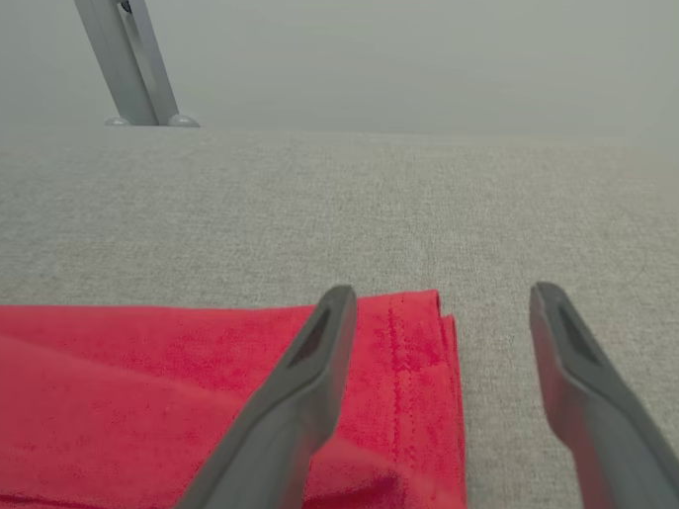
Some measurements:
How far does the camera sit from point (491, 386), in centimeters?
approximately 16.1 centimeters
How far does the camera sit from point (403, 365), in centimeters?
approximately 16.2 centimeters
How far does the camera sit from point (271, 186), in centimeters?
approximately 27.6 centimeters
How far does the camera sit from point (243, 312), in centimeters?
approximately 19.2 centimeters
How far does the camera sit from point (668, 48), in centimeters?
approximately 48.1 centimeters
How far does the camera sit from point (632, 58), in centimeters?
approximately 49.6 centimeters
